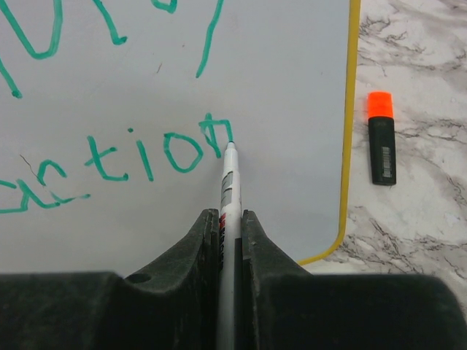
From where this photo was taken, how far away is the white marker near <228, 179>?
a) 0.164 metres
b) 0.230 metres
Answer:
a
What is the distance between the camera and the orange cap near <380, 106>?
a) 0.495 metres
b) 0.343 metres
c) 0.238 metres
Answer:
b
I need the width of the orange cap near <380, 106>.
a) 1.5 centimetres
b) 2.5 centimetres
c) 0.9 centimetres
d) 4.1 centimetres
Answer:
b
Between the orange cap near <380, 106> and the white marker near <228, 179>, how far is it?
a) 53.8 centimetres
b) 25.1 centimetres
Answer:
b
